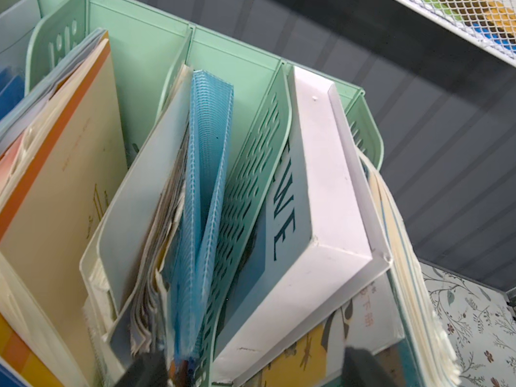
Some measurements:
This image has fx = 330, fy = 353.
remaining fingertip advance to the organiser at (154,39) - 22.6 cm
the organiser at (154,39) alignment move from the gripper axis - left: 7.7 cm; up: 6.4 cm
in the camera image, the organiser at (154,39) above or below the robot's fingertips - above
